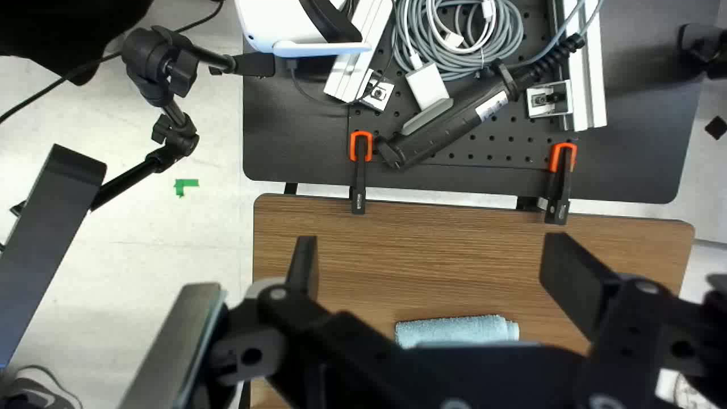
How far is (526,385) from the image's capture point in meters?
0.084

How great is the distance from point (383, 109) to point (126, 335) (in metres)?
1.392

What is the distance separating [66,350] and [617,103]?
1803 millimetres

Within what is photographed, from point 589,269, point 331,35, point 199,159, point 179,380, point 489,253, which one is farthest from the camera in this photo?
point 199,159

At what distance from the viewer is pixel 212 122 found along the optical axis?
1322 millimetres

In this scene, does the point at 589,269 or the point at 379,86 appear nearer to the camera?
the point at 589,269

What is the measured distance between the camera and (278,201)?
589 mm

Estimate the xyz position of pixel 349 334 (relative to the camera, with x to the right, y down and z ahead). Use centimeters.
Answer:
(-0.3, 2.8, 9.0)

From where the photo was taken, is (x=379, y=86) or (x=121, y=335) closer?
(x=379, y=86)

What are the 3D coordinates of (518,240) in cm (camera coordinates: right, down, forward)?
(22.0, 4.8, 59.5)

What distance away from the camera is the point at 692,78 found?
548mm

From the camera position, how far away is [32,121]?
133.0cm

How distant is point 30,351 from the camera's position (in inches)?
58.60

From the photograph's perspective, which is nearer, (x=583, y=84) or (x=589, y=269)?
(x=589, y=269)

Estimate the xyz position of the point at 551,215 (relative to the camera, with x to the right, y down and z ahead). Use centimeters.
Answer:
(25.6, 1.3, 57.2)

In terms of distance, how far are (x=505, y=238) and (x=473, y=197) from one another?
2.92 inches

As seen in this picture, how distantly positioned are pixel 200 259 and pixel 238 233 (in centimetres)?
16.1

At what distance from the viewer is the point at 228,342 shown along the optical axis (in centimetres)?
10.6

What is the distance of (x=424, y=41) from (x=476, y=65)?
0.073m

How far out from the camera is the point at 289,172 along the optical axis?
0.581 meters

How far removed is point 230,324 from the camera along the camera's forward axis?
0.359 feet

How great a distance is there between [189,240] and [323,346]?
143.1cm

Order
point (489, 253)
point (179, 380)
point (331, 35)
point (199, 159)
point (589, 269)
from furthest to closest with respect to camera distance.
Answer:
1. point (199, 159)
2. point (489, 253)
3. point (331, 35)
4. point (589, 269)
5. point (179, 380)
